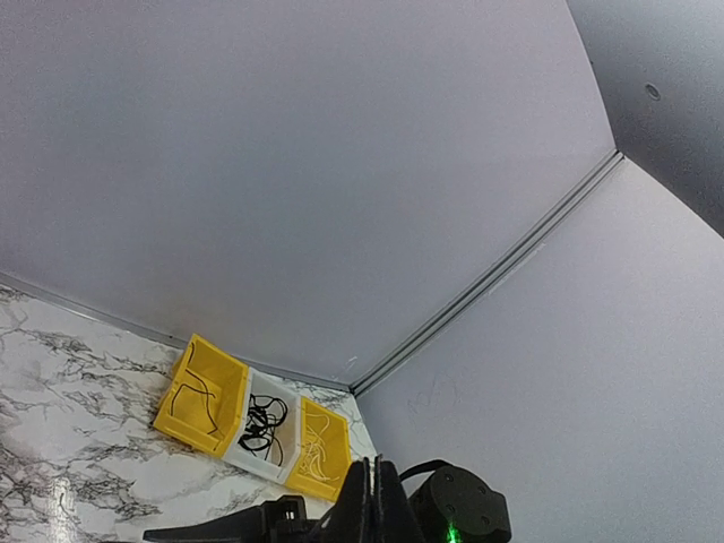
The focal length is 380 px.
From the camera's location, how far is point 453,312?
3.100 feet

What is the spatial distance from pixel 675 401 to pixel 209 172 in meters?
0.912

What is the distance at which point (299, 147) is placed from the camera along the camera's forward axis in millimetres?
530

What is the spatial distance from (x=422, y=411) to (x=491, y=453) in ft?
0.692

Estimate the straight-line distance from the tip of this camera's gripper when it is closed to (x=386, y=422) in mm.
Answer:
926

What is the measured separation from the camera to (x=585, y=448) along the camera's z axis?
0.634m

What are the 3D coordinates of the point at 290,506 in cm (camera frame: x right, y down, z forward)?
(-5.1, 14.7, 21.4)

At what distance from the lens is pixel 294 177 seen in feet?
1.839

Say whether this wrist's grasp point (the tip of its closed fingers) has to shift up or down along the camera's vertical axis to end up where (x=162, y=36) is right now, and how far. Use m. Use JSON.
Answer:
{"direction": "up", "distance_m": 0.347}

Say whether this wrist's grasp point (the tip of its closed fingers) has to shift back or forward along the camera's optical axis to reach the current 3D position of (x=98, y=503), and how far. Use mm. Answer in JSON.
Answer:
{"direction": "forward", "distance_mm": 254}

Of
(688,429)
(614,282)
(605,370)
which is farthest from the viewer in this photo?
(614,282)

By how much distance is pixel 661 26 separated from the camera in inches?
50.23

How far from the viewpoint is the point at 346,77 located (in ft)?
1.580

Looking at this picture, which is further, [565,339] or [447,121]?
[565,339]

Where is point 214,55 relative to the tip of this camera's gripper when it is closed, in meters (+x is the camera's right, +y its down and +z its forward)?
(-0.196, -0.333, 0.303)

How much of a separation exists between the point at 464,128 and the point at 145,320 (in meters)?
0.672

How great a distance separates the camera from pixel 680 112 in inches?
63.64

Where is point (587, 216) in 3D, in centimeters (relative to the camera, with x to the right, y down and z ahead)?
(52.7, -15.1, 81.2)

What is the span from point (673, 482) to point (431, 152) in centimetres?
77.3

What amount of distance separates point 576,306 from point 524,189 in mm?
282

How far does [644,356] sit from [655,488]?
0.875 feet

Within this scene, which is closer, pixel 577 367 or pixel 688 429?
pixel 688 429

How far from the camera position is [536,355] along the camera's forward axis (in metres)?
0.781

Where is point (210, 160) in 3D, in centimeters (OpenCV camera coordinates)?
(-22.3, -16.8, 48.9)

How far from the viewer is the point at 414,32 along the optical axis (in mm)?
464

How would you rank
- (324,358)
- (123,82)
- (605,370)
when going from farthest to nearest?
(324,358) > (605,370) > (123,82)
